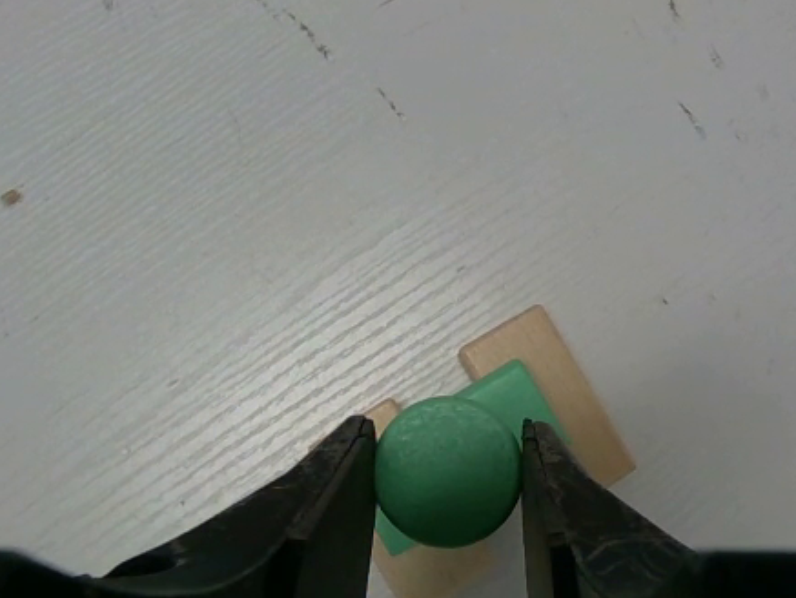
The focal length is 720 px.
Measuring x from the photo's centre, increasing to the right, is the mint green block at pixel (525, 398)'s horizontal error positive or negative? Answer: positive
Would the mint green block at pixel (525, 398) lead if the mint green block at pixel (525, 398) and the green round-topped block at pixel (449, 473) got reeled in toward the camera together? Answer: no
